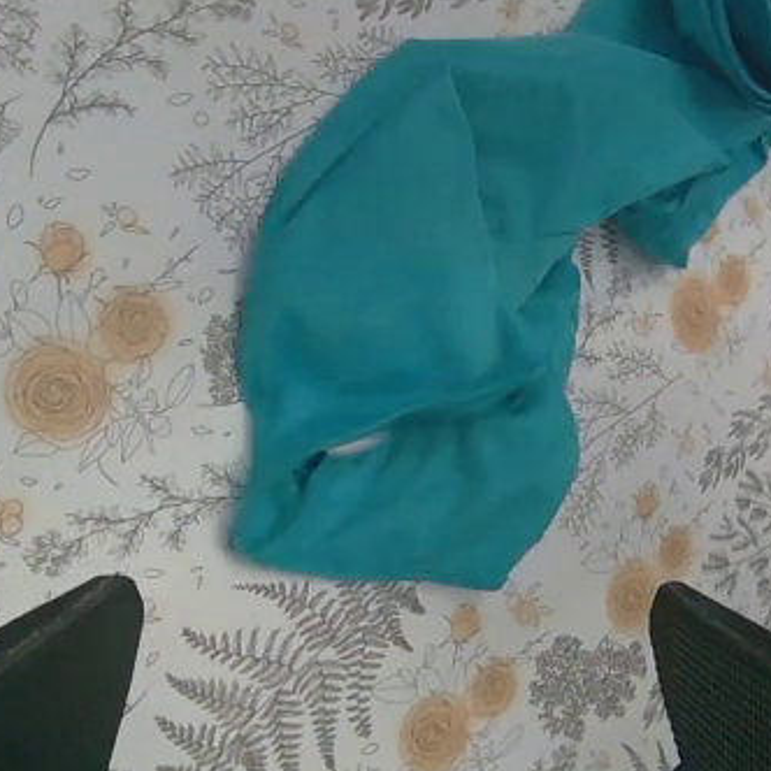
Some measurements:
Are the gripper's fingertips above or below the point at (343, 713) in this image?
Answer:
above
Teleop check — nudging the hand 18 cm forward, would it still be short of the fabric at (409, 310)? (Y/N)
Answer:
Y
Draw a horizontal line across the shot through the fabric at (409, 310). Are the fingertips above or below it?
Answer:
below
